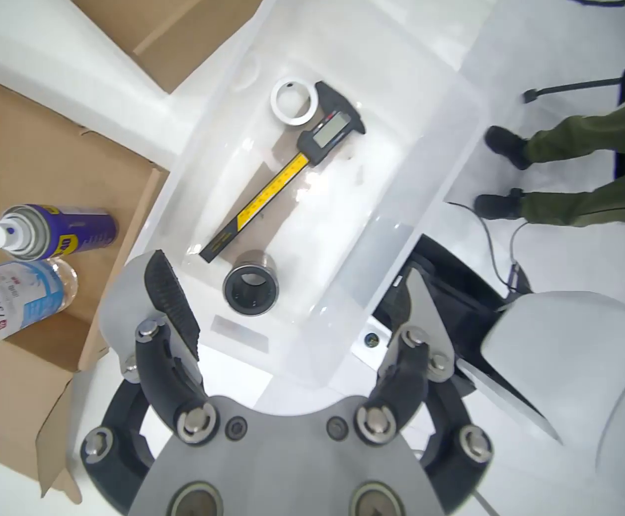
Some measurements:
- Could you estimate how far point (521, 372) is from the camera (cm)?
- Point (521, 372) sits about 34.5 cm away.
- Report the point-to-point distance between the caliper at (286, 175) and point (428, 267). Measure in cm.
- The distance is about 75.4 cm.
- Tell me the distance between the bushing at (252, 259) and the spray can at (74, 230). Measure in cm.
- That's roughly 15.3 cm.
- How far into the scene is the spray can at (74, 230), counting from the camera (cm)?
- I'd say 17.8 cm.
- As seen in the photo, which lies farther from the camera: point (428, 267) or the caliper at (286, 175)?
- Point (428, 267) lies farther out.
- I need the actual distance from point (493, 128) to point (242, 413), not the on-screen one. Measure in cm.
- Approximately 143.6 cm.
